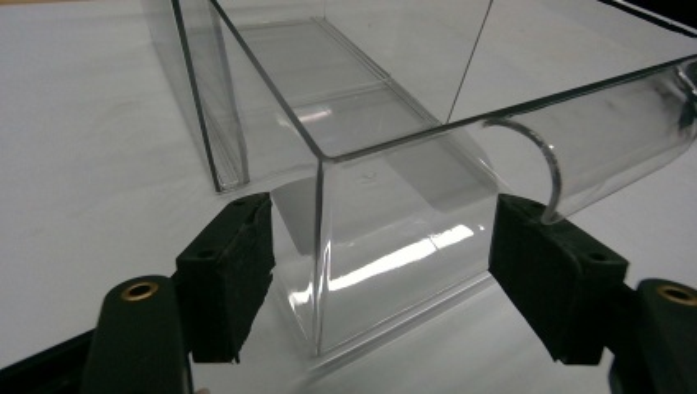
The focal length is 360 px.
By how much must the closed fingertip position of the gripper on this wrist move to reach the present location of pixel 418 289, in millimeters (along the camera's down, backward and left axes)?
(34, -46, -22)

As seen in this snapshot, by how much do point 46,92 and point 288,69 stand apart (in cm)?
16.0

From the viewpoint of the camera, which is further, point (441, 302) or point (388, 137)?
point (388, 137)

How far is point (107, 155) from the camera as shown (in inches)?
7.78

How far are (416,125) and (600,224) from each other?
0.410 feet

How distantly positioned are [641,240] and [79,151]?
316 mm

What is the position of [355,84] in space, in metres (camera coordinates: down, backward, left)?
(-0.087, -0.275, -0.005)

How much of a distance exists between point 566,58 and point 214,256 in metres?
0.407

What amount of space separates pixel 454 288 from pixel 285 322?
0.253ft

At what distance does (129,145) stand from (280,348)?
0.149 m

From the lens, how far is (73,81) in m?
0.240

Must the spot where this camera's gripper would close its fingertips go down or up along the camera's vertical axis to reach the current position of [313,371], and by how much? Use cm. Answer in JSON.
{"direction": "down", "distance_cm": 5.8}

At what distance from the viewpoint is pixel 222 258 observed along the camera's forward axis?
0.068 metres

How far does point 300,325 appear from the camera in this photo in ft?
0.460

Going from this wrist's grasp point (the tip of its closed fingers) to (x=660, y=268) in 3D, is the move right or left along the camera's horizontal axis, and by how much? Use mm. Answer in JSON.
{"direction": "right", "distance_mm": 152}

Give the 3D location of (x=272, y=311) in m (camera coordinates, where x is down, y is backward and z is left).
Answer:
(0.045, -0.141, 0.030)

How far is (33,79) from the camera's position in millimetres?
237

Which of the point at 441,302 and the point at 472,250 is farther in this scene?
the point at 472,250

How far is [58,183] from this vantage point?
0.593 feet

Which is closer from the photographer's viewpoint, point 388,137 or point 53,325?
point 53,325

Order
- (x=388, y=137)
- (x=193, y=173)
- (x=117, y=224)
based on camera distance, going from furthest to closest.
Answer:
1. (x=388, y=137)
2. (x=193, y=173)
3. (x=117, y=224)

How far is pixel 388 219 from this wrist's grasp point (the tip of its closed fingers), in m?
0.072

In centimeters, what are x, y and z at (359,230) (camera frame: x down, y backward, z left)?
(1.7, -17.8, -0.5)

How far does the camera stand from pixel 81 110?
220 millimetres

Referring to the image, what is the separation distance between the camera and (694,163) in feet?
0.831

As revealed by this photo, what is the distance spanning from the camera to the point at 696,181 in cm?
23.8

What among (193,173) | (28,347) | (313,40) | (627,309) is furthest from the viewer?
(313,40)
